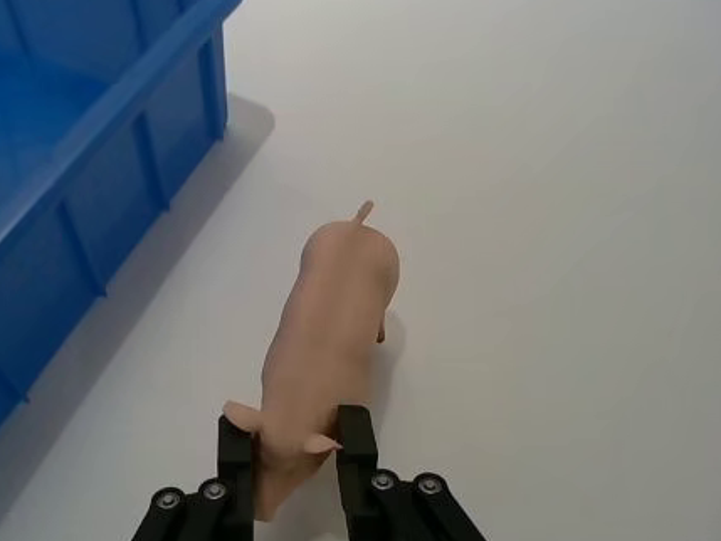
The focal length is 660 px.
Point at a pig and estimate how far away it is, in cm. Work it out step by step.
Pixel: (316, 368)
Edges: (273, 339), (370, 388)
Size in the image = √((370 − 273)² + (388 − 339)²) = 109 px
Actual size ≈ 3.1 cm
Distance from the camera = focal length × actual size ÷ size in the image = 660 × 3.1 ÷ 109 = 18.8 cm
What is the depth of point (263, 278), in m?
0.252
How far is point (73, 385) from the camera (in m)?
0.225
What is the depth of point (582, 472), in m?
0.204
